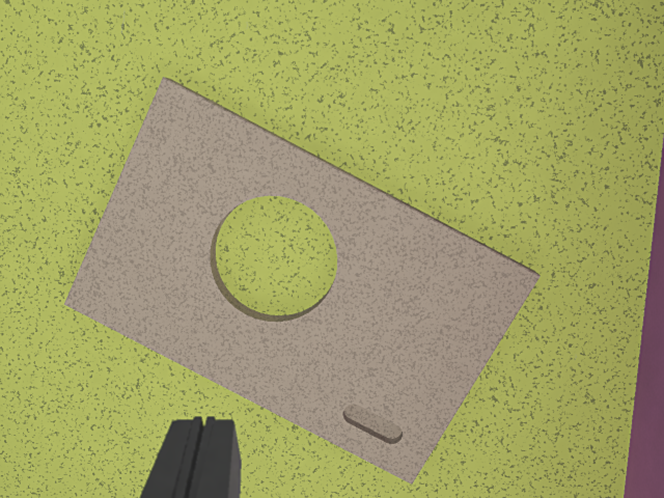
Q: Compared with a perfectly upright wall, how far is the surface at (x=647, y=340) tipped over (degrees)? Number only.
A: 0
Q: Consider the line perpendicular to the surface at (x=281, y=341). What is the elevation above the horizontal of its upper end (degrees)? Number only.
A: 90
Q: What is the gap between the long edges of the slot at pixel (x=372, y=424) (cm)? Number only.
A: 0.9
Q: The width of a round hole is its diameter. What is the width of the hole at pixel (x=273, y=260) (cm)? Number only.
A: 4.9
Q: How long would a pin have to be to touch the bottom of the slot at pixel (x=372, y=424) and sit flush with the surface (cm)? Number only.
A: 0.5
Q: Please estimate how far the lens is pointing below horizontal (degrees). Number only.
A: 78
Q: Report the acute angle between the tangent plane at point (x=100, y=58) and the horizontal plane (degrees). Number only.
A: 0
